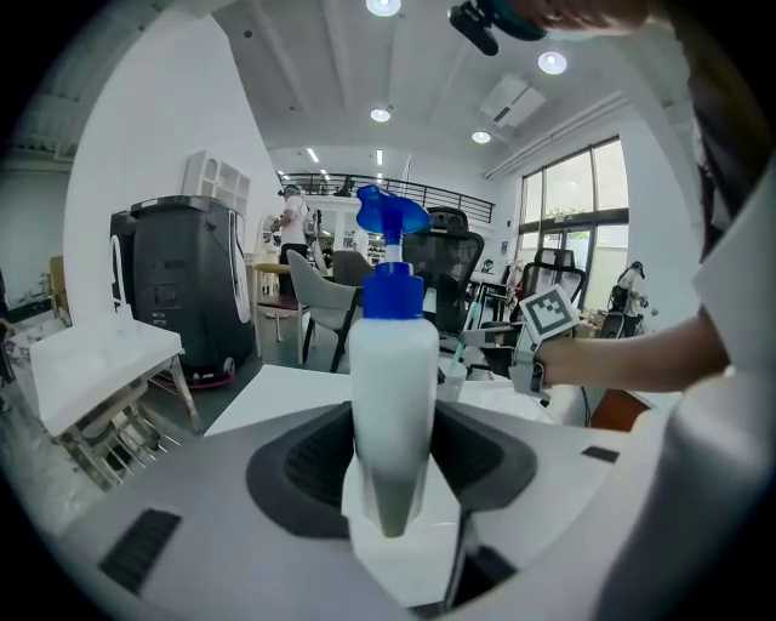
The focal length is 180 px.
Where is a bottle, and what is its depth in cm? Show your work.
Position in the image: (394, 346)
Edges: (351, 361), (437, 361)
Span in the image = 437 - 351 = 86 px
Physical span ≈ 4.2 cm
Depth = focal length * physical span / span in the image = 180 * 4.2 / 86 = 8.8 cm
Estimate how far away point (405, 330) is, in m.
0.09
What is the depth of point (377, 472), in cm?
8.6
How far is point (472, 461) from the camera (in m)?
0.07
